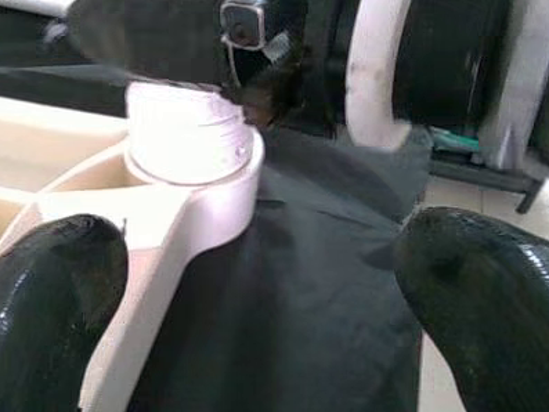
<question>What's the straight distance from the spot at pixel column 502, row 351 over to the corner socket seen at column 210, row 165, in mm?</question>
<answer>189 millimetres.</answer>
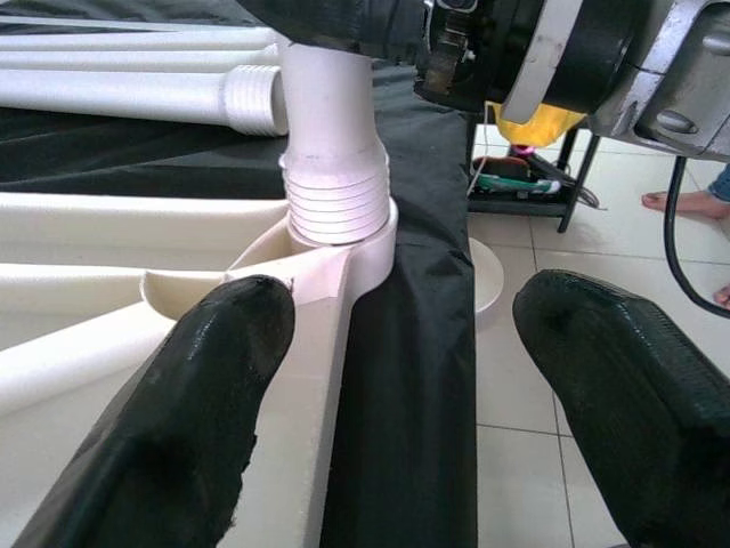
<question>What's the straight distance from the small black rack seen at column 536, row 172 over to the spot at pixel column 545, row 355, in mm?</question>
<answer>1155 millimetres.</answer>
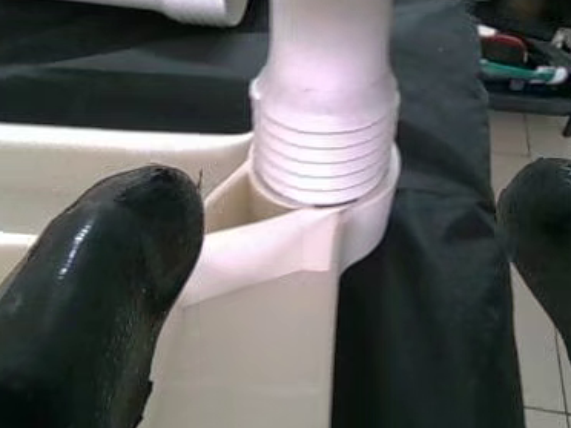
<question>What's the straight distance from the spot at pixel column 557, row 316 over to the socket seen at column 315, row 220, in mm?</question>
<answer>143 millimetres.</answer>
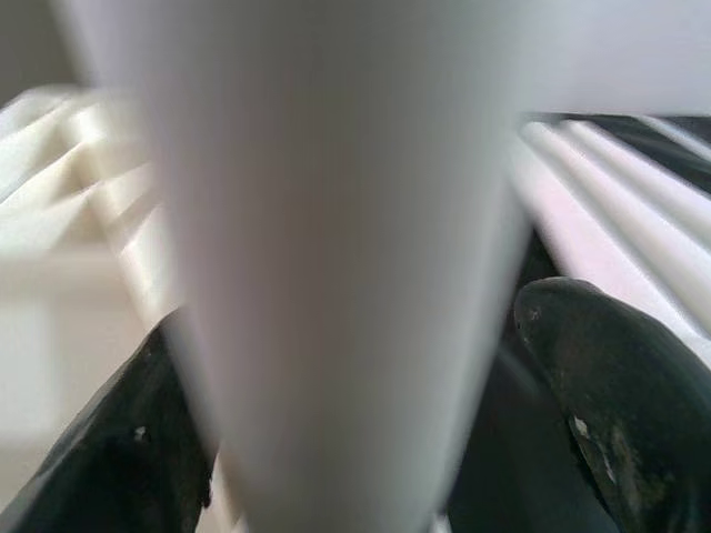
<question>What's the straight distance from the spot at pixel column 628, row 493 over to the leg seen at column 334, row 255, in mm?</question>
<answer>55 millimetres.</answer>
